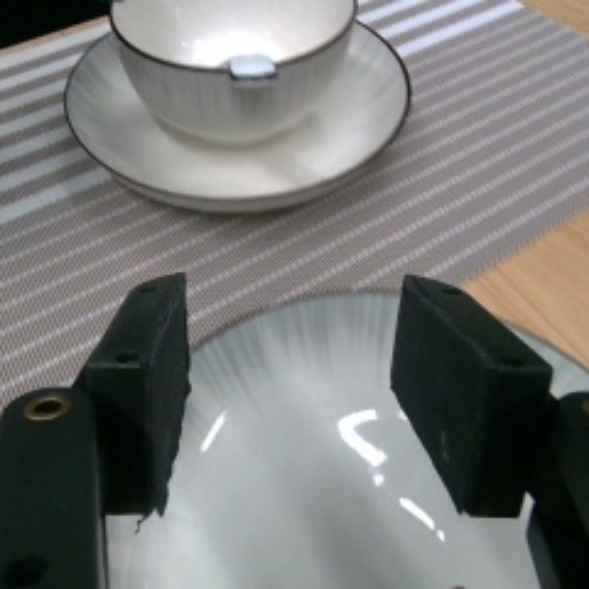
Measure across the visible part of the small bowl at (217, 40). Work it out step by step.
Actual span ~ 9.3 cm
Opposite edges: (126, 72), (334, 72)
Apparent span = 334 - 126 = 208 px
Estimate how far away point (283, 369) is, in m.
0.190
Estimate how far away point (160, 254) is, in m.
0.253
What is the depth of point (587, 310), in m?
0.230
